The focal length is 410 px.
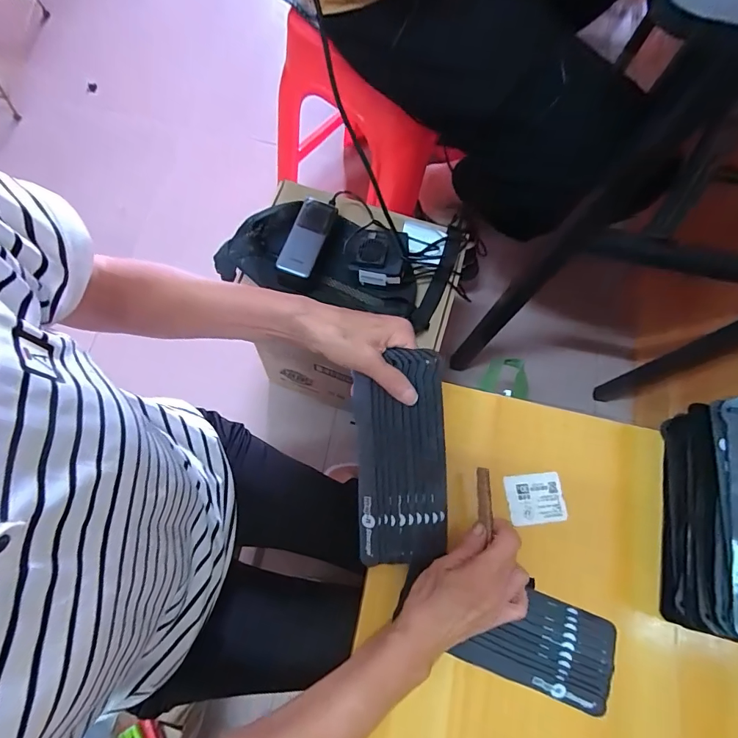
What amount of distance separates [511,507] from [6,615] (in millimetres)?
399

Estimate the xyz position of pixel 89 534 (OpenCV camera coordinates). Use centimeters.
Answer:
(-16.0, 9.5, 22.1)

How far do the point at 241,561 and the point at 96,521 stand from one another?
33.5 cm

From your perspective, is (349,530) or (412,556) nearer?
(412,556)

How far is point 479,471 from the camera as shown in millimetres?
401

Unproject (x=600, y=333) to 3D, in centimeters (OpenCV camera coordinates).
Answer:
(58.2, -8.3, 109.6)

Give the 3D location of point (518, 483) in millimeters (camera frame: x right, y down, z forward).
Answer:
(154, 121, 433)

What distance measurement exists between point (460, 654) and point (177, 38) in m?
1.742

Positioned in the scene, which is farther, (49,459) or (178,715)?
(178,715)

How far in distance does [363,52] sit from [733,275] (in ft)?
1.879

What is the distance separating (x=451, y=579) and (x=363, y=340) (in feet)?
0.701

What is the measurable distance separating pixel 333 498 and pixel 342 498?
13mm

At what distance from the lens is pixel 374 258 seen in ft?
1.996

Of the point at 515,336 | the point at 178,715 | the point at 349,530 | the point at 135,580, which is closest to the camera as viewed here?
the point at 135,580

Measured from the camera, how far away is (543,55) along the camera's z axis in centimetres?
53.0

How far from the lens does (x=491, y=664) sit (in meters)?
0.369

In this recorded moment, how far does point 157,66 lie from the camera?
1323mm

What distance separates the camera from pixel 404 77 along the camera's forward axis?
0.591 metres

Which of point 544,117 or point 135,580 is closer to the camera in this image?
point 135,580

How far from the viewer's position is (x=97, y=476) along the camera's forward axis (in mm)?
230

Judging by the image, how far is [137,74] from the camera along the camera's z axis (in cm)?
131.0

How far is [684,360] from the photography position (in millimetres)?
802

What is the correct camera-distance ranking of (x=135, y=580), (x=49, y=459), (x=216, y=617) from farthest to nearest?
(x=216, y=617) → (x=135, y=580) → (x=49, y=459)
